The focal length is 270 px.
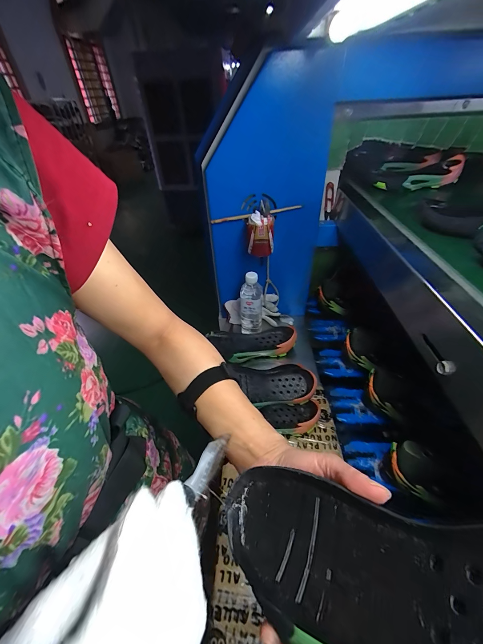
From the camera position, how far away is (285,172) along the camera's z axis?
0.788 meters

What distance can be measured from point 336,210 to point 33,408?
0.747 meters

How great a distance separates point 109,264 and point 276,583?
0.930 ft

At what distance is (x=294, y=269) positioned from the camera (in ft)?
2.979

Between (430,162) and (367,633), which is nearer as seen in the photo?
(367,633)

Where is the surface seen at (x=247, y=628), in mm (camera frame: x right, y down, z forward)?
(9, 430, 375)

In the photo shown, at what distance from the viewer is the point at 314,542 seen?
191mm

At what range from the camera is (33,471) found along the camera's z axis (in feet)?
0.493

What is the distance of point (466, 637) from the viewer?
119 millimetres

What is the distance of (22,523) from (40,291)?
5.31 inches

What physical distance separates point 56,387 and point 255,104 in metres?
0.805

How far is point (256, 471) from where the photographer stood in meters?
0.235

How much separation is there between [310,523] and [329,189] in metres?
0.695

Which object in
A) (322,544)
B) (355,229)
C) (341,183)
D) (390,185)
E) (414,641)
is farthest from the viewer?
(341,183)

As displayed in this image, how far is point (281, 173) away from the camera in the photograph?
2.639ft

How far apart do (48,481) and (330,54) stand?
68.6 cm

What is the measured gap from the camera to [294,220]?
0.748 meters

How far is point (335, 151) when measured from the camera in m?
0.595

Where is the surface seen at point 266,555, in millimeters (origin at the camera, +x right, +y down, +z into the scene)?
(19, 174, 199)

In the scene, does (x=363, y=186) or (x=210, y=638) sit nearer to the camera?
(x=210, y=638)

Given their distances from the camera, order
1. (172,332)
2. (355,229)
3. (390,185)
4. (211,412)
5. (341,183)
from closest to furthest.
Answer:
(211,412)
(172,332)
(355,229)
(390,185)
(341,183)

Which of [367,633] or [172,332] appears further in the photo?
[172,332]

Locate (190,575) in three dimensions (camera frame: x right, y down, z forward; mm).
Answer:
(-30, 148, 156)
